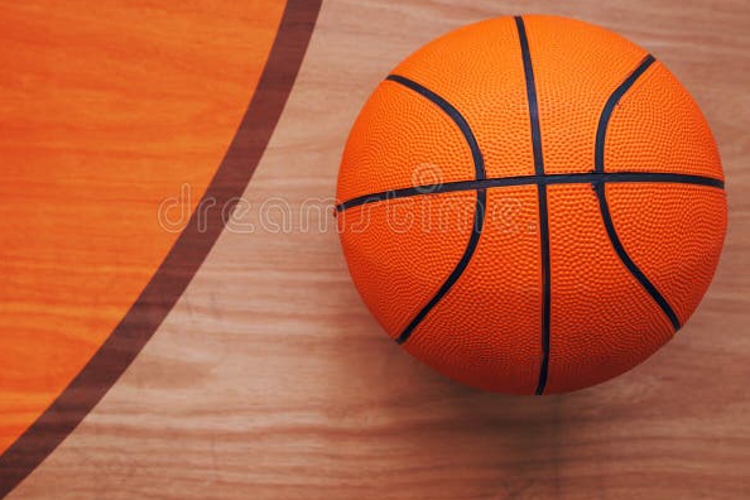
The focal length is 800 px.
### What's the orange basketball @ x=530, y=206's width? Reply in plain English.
Just about 0.242 m.

